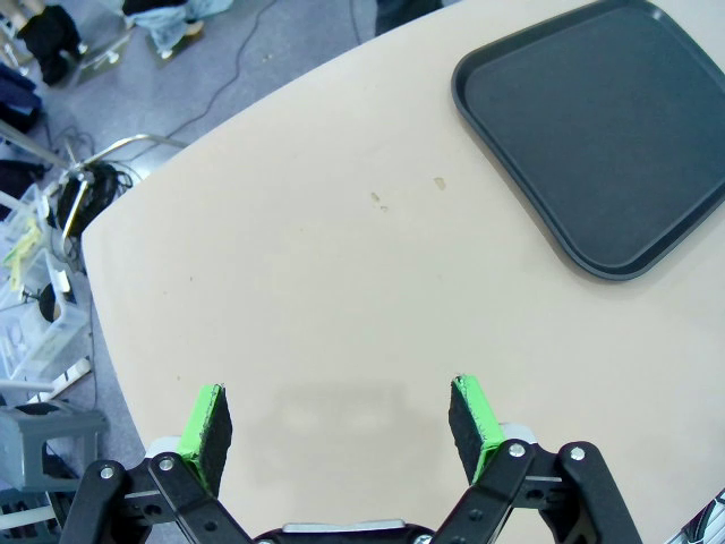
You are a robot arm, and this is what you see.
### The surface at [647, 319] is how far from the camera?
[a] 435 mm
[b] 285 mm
[b] 285 mm

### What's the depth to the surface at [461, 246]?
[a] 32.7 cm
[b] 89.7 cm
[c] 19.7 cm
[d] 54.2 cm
[a] 32.7 cm

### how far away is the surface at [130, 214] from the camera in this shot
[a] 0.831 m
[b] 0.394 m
[b] 0.394 m

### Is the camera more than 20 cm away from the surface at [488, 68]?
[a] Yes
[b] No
[a] Yes

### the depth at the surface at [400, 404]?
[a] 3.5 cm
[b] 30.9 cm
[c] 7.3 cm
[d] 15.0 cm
[b] 30.9 cm

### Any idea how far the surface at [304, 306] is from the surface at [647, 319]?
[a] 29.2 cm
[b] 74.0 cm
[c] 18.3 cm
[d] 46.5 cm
[a] 29.2 cm

